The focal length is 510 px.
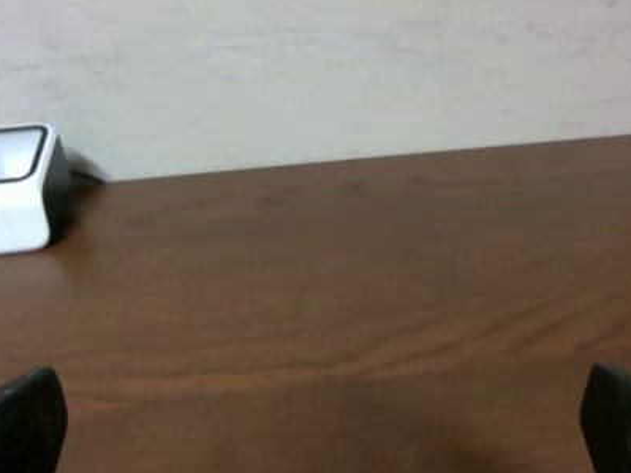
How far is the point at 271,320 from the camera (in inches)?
14.62

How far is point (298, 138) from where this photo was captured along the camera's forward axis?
590 mm

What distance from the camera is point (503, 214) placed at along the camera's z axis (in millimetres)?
479

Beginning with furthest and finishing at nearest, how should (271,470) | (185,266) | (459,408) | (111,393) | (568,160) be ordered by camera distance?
(568,160) → (185,266) → (111,393) → (459,408) → (271,470)

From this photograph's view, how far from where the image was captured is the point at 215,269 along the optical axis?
429 mm

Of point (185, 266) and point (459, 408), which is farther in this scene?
point (185, 266)

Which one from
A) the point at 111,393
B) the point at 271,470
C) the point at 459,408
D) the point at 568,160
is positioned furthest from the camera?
the point at 568,160

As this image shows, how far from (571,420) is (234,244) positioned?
0.966 feet

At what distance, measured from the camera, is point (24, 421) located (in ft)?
0.27

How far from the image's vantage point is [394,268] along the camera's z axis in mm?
415

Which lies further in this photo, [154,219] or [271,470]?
[154,219]

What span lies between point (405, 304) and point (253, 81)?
0.31 metres

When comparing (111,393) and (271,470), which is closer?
(271,470)

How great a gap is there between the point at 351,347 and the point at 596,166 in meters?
0.38

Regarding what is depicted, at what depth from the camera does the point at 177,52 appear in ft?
1.74

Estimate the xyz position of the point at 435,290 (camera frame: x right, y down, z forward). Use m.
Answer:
(0.091, 0.040, 0.388)

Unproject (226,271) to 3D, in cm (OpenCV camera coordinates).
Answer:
(-7.3, 2.9, 42.8)

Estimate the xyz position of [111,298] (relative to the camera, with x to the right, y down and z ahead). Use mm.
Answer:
(-161, 49, 406)

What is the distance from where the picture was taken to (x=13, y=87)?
21.05 inches

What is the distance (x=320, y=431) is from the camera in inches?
11.32

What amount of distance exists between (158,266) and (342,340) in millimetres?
183

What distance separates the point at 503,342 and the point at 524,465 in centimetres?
9.1

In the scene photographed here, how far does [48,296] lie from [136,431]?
0.18 m
